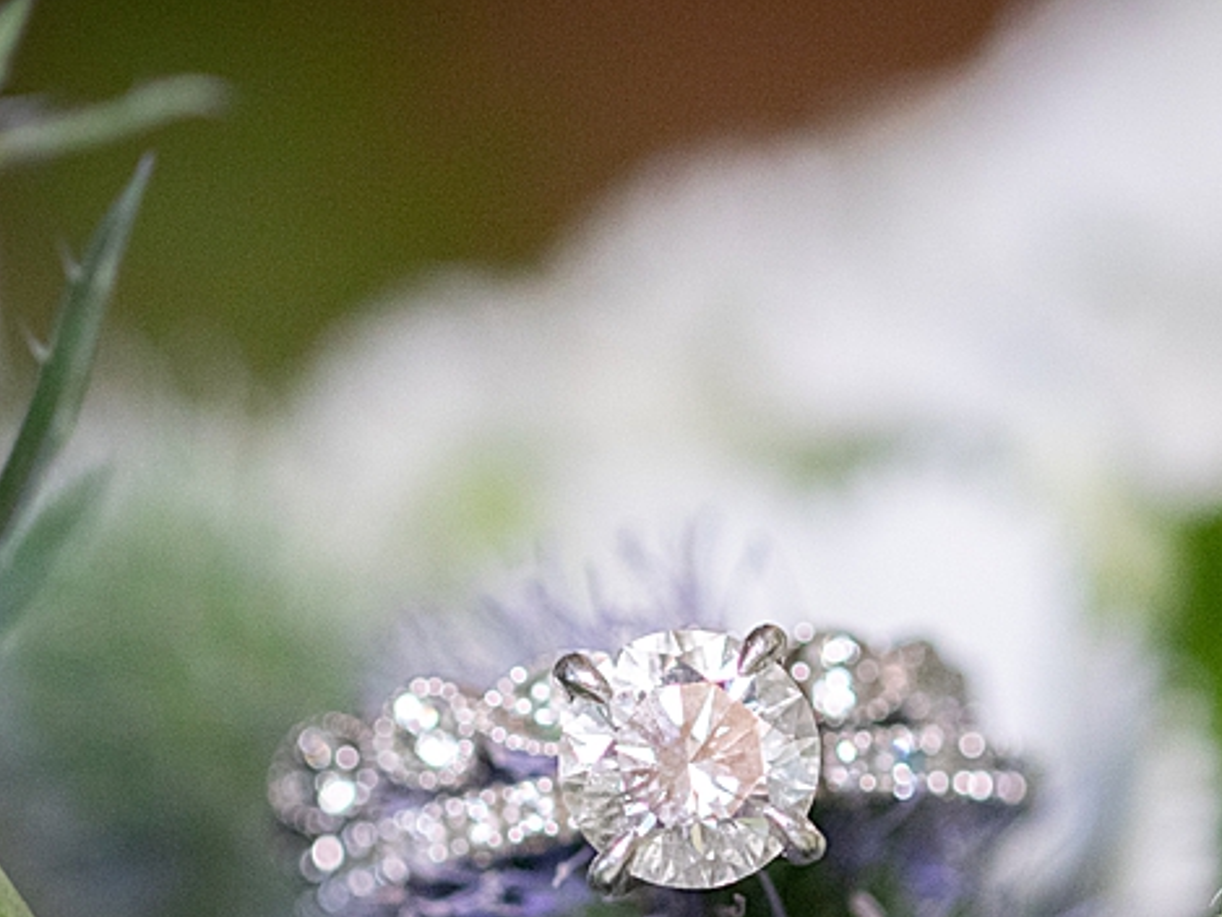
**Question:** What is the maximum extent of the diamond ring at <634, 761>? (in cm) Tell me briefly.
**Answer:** Maybe 2.0cm.

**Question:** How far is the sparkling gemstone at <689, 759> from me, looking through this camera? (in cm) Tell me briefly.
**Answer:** Roughly 6.4cm from the viewpoint.

